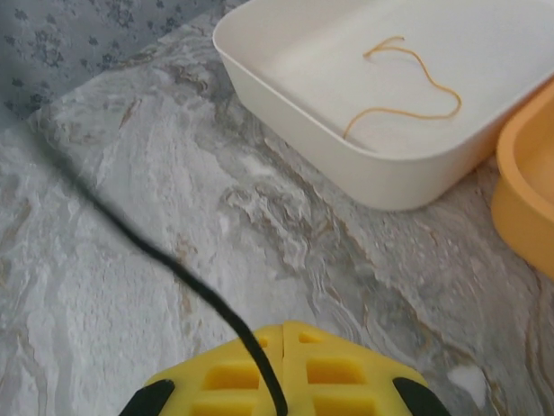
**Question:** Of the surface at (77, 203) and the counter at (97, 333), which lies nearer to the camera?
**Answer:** The counter at (97, 333)

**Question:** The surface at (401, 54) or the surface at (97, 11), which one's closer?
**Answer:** The surface at (401, 54)

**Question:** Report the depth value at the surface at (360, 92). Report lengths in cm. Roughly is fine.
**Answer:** 35 cm

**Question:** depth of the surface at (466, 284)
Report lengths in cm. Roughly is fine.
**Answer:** 23 cm

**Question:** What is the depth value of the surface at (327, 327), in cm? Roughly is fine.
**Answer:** 23 cm

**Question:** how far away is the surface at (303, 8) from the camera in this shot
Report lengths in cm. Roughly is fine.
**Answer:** 37 cm

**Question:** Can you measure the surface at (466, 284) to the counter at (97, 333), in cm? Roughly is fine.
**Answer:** 26 cm

